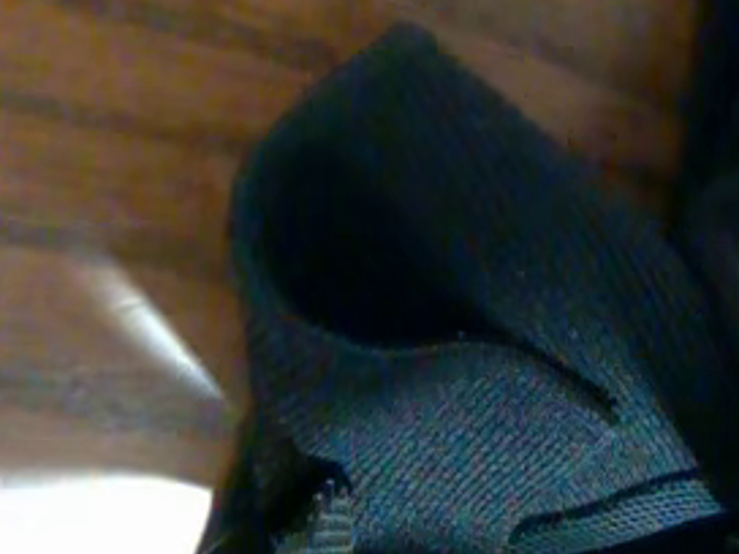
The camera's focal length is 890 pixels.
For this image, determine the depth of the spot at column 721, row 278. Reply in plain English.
It's roughly 9.0 centimetres from the lens.
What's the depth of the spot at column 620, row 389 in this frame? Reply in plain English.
8.9 centimetres.
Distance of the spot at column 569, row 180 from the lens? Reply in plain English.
Roughly 8.5 centimetres.
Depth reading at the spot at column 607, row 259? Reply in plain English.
Maybe 8.6 centimetres.
